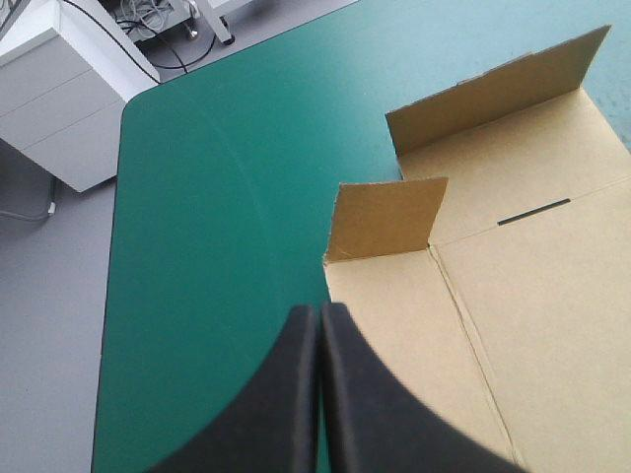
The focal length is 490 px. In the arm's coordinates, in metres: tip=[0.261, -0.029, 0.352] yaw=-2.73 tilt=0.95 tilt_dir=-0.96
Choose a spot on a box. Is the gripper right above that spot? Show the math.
Box: at (478, 270)
Spot straight below the gripper: (426, 455)
Gap right in the image ≈ 0.063 m
Gap up in the image ≈ 0.134 m
Image right, in the arm's axes = (cos(yaw), sin(yaw)) = (cos(-2.73), sin(-2.73)) = (-0.916, -0.400)
Image up, in the arm's axes = (-sin(yaw), cos(yaw)) = (0.400, -0.916)
Move = gap right × image right + gap up × image up = 0.063 × (-0.916, -0.400) + 0.134 × (0.400, -0.916) = (-0.004, -0.148) m
Goal = tip + move = (0.261, -0.029) + (-0.004, -0.148) = (0.257, -0.177) m
Distance to move = √((-0.004)² + (-0.148)²) = 0.148 m
Lined up (within 0.02 m)? 0.148 ≥ 0.02, so no
